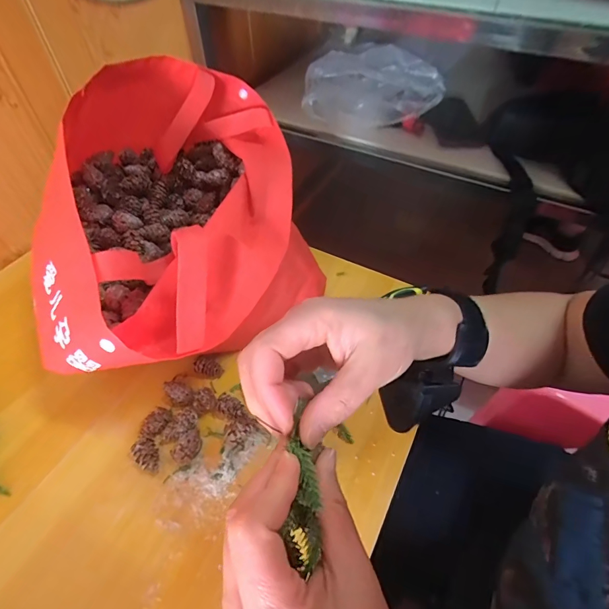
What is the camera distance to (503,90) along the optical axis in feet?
2.18

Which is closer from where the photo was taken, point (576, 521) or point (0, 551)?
point (576, 521)

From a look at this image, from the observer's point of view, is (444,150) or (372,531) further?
(444,150)

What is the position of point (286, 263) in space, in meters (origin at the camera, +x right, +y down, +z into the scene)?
(-0.020, -0.046, 0.420)

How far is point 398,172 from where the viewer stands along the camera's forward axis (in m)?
0.66

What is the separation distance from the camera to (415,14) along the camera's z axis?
0.48 meters

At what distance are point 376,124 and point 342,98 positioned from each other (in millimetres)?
78

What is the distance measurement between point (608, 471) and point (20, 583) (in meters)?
0.44

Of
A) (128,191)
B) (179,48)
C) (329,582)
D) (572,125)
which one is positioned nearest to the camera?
(329,582)

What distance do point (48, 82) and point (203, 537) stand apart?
1.963 ft

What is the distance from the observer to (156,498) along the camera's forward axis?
0.35 m

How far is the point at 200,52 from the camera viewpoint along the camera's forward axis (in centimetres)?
68.6

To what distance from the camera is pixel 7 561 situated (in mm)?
322

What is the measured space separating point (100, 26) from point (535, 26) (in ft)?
1.89

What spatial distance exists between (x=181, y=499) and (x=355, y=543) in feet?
0.77

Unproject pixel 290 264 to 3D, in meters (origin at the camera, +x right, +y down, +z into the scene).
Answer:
(-0.016, -0.046, 0.427)

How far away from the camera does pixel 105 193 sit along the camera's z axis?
455mm

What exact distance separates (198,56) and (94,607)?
2.644 feet

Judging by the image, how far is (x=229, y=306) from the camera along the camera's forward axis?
1.136 feet

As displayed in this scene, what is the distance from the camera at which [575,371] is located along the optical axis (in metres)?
0.32

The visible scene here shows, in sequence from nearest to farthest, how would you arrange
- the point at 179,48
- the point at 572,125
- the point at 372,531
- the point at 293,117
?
1. the point at 372,531
2. the point at 572,125
3. the point at 179,48
4. the point at 293,117

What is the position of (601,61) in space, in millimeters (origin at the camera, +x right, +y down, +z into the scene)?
(360, -295, 452)

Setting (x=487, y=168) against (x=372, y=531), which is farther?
(x=487, y=168)
